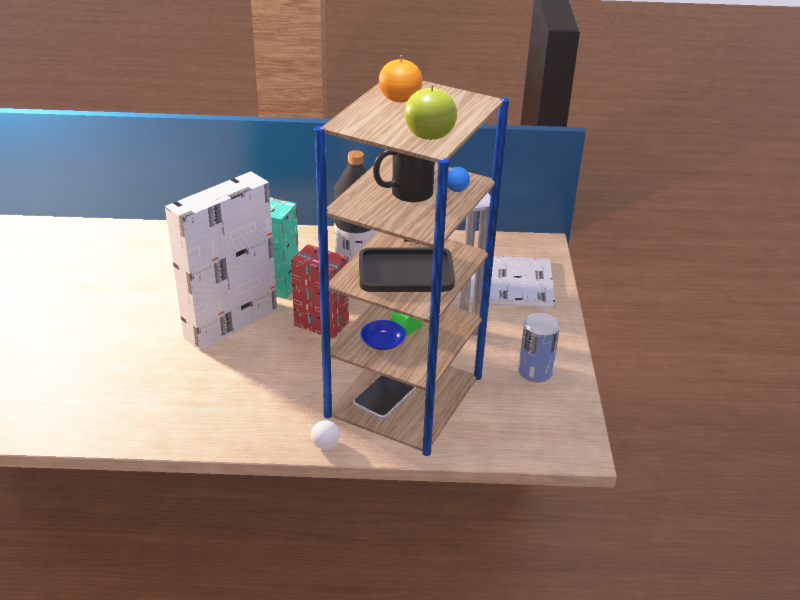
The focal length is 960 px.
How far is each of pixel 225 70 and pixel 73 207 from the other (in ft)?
9.293

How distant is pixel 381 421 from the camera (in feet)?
5.656

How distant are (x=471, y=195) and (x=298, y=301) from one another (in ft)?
1.688

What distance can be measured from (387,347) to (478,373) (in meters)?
0.254

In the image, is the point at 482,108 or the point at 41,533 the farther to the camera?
the point at 41,533

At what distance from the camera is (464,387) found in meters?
1.802

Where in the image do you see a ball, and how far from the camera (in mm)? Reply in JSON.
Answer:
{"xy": [458, 179], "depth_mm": 1515}

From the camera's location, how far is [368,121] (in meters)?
1.421

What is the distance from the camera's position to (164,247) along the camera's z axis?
2164 millimetres

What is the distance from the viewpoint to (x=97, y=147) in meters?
2.145

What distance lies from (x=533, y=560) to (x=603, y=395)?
69.9 centimetres

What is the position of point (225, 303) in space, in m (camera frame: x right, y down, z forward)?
(-0.339, 0.007, 1.869)

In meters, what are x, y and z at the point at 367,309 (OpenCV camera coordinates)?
(-0.059, 0.017, 1.755)

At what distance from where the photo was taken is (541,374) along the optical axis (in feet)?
5.942

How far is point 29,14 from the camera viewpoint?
5.458m

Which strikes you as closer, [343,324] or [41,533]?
[343,324]

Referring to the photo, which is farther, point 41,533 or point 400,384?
point 41,533

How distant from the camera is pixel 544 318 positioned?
5.865 feet
